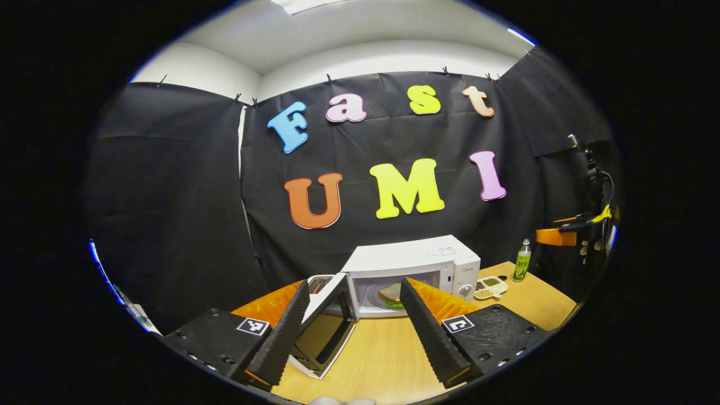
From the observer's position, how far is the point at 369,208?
0.850m

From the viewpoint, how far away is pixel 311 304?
32.4 centimetres

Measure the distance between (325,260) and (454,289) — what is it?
2.058ft

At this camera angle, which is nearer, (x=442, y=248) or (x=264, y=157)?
(x=442, y=248)

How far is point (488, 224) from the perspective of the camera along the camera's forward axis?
29.64 inches

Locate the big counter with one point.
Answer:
[382, 360]

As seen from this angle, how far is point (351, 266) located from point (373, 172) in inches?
20.83

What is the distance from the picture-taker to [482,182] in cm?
75.7

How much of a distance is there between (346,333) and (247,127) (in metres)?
1.282

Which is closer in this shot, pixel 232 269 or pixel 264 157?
pixel 232 269

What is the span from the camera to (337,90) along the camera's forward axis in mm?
855

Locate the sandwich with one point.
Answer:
[390,293]

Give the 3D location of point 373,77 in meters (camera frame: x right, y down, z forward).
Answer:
(0.094, -0.868, 0.821)

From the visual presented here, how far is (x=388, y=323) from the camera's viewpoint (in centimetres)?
46.0

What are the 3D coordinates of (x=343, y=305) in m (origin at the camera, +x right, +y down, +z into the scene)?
(-0.040, 0.337, 0.457)

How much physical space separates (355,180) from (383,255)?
0.446 m

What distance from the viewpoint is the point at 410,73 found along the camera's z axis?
79.2 centimetres

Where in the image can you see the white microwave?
[413, 260]

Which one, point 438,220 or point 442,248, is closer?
point 442,248

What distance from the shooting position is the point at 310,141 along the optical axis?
0.875 metres
